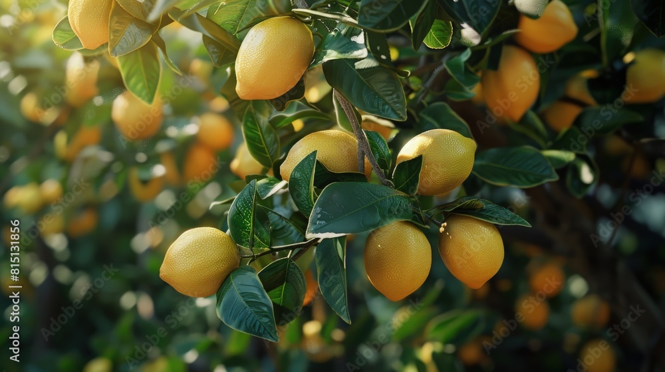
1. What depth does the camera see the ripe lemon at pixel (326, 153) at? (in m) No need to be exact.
Depth: 0.93 meters.
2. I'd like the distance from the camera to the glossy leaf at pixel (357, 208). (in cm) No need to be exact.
Maybe 81 centimeters.
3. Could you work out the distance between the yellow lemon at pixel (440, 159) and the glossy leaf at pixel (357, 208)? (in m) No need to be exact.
The distance is about 0.13 meters.
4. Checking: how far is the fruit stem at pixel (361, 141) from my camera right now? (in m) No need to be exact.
About 0.88 meters.
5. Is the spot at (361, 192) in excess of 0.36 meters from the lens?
Yes.
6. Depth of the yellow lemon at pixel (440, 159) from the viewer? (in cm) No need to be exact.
About 91 centimeters.
